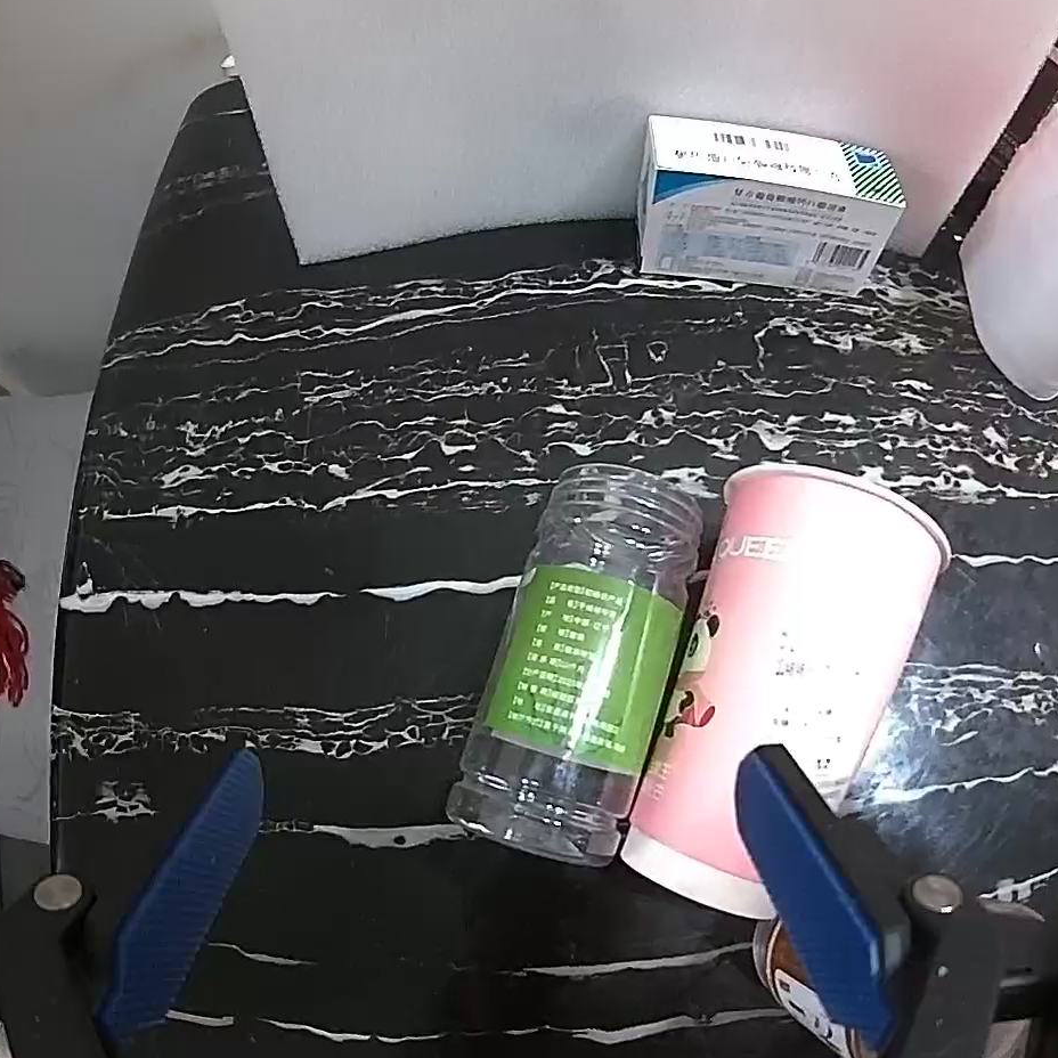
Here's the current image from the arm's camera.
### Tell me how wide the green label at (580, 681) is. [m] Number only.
0.054

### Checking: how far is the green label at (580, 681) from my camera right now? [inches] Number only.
8.6

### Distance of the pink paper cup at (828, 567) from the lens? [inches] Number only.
7.9

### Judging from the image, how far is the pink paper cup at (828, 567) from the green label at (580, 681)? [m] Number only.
0.086

